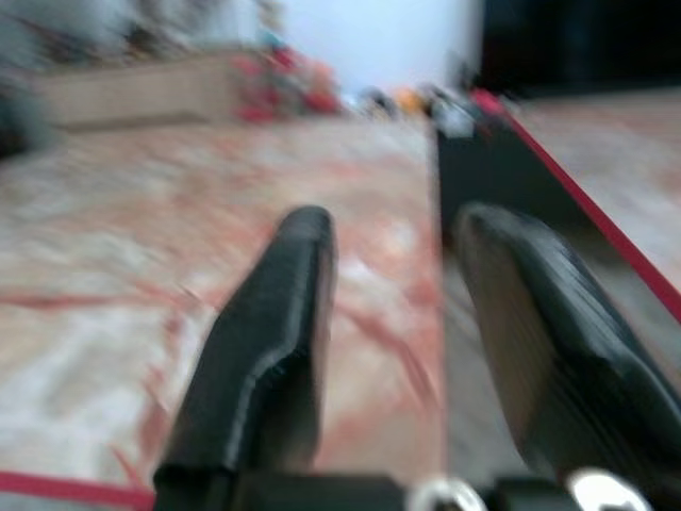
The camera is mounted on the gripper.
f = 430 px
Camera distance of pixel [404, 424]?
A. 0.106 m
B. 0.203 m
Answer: B
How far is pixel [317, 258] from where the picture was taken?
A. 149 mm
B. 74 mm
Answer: B
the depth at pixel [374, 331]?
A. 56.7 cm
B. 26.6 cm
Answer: B
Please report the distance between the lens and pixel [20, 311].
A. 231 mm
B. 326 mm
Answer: B
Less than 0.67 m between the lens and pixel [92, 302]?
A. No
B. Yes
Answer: B
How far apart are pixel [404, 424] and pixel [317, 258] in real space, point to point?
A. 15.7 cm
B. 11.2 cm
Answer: A
